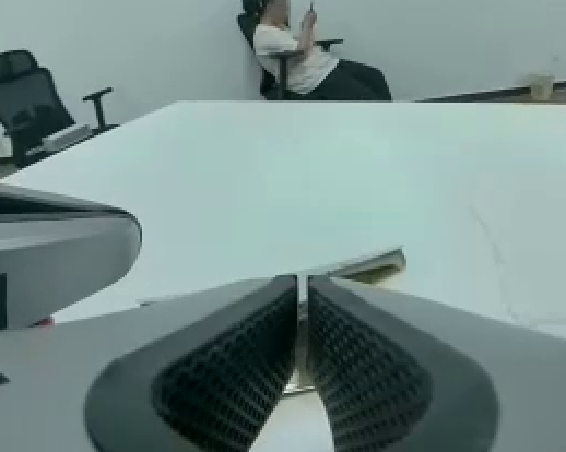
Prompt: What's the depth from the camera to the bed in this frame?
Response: No bed in view, so I can't say.

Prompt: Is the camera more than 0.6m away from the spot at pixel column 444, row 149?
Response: nope

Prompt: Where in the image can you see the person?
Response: column 291, row 42

